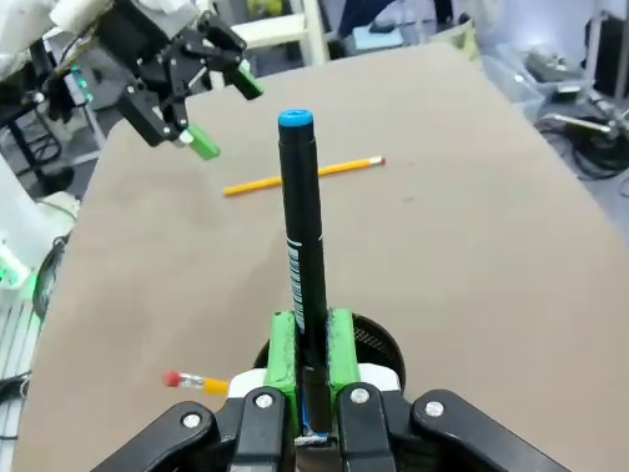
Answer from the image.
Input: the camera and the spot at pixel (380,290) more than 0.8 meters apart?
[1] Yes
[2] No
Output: 2
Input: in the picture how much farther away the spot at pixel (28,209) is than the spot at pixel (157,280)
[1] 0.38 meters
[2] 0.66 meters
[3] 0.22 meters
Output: 3
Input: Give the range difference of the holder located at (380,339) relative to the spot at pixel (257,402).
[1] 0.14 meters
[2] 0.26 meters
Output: 1
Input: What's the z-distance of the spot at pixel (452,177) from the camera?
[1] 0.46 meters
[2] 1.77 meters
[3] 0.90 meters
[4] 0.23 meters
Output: 1
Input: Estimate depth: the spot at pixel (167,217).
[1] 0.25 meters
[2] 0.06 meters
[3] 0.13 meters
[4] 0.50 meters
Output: 4
